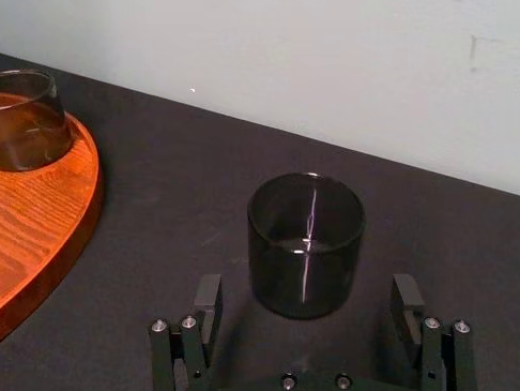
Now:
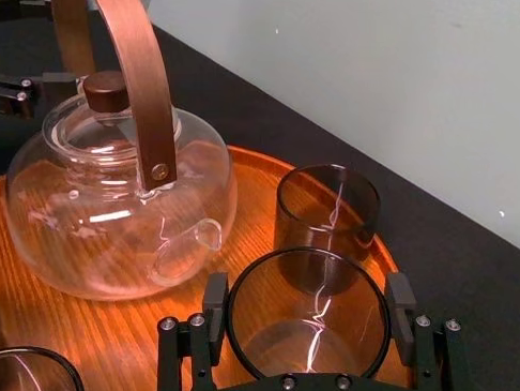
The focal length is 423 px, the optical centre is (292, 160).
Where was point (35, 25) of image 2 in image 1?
out of view
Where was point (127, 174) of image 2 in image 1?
out of view
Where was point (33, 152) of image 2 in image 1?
out of view
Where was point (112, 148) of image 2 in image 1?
out of view
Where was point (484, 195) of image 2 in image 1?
[175, 80]
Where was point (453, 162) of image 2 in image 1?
[147, 62]
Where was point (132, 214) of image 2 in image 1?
out of view
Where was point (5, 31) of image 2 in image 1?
out of view
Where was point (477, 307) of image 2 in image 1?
[162, 151]
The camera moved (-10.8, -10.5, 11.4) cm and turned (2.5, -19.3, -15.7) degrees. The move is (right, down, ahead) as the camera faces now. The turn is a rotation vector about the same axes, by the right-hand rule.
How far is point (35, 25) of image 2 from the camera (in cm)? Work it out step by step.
Match in image 1: out of view, so can't triangulate
Estimated depth ≈ 67.8 cm
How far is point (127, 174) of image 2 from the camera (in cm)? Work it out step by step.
Match in image 1: out of view, so can't triangulate
Estimated depth ≈ 23.2 cm
